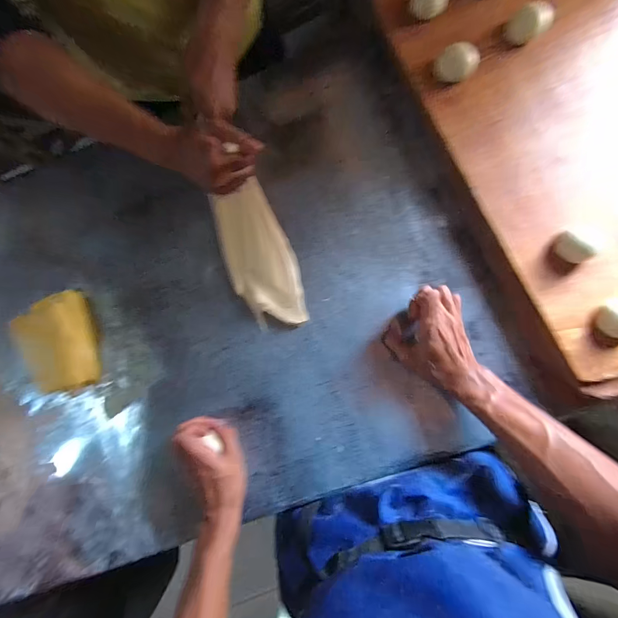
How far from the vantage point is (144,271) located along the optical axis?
0.502 meters

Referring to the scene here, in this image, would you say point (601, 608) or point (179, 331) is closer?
point (601, 608)

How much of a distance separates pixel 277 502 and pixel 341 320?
266mm

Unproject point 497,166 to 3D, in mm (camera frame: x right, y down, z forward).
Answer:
(245, -185, 432)

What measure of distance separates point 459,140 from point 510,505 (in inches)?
17.72

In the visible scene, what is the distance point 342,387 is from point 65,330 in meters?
0.419

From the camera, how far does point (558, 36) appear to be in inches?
17.19

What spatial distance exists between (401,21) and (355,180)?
8.74 inches

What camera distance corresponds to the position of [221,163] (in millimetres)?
415

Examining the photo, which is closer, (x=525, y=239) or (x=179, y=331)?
(x=525, y=239)

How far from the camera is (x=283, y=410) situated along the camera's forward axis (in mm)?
462

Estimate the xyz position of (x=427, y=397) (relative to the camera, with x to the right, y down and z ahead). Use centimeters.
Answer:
(16.2, 12.1, 45.2)

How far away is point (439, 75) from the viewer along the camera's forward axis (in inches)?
17.41

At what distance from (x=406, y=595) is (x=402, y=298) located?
0.326m

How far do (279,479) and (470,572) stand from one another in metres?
0.262

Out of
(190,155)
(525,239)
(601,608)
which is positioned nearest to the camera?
(601,608)

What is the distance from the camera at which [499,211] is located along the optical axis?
1.399 ft

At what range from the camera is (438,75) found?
1.453 feet

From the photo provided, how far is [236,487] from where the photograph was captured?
16.24 inches

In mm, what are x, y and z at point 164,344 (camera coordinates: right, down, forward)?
(-219, 54, 488)

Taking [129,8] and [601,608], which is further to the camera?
[129,8]

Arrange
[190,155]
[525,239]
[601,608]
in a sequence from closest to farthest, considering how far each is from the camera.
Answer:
[601,608] → [525,239] → [190,155]

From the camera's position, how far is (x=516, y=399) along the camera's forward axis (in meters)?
0.370
